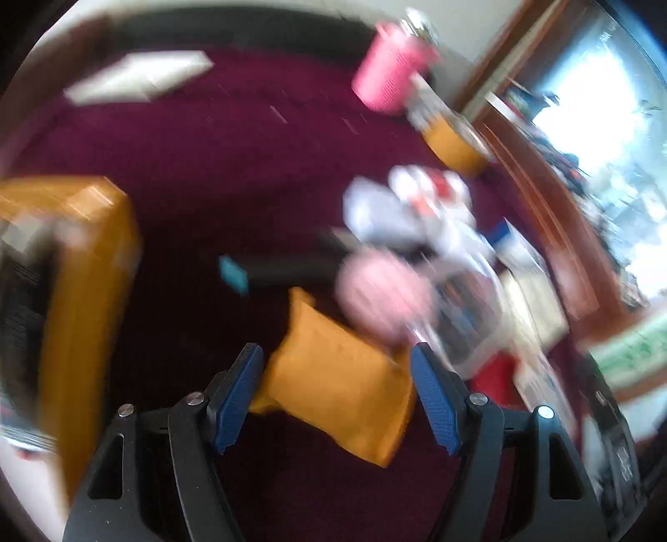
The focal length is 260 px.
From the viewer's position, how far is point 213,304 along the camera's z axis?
129 mm

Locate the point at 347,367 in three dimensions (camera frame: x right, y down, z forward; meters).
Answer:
(0.006, 0.039, 0.111)

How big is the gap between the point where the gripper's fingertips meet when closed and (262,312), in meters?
0.044

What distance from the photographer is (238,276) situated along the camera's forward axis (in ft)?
0.425

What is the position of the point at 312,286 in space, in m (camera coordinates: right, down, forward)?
(-0.013, 0.003, 0.152)

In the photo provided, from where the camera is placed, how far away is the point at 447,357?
137mm

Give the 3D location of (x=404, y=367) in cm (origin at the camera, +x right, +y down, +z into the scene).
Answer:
(3.7, 4.5, 12.5)

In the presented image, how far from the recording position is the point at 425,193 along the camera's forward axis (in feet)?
0.696

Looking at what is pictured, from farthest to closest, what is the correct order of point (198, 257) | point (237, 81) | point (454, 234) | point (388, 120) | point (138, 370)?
point (388, 120) > point (237, 81) > point (454, 234) > point (198, 257) > point (138, 370)

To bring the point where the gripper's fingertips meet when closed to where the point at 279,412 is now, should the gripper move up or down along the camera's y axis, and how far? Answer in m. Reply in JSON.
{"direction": "down", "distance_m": 0.032}

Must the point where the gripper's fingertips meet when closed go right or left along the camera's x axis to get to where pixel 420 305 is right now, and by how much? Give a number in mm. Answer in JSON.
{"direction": "right", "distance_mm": 45}

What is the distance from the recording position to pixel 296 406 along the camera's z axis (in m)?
0.102

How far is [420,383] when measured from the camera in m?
0.098

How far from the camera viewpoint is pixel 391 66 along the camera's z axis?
264 millimetres

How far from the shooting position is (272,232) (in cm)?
16.4

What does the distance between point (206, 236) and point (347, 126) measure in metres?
0.222

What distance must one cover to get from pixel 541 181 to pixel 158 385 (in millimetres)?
1137

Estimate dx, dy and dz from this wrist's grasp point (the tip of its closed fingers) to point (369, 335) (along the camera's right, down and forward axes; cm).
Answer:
(1.9, -0.6, 0.1)

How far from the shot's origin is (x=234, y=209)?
16.0cm

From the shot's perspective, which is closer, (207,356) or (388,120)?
(207,356)

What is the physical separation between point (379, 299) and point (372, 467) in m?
0.098

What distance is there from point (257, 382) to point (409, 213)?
0.526 feet

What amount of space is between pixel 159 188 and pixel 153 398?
0.141 m

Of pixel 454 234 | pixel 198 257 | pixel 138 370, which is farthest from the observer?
pixel 454 234

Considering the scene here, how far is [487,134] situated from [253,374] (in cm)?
136.9

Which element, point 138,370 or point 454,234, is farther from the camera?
point 454,234

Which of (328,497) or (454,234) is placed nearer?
(328,497)
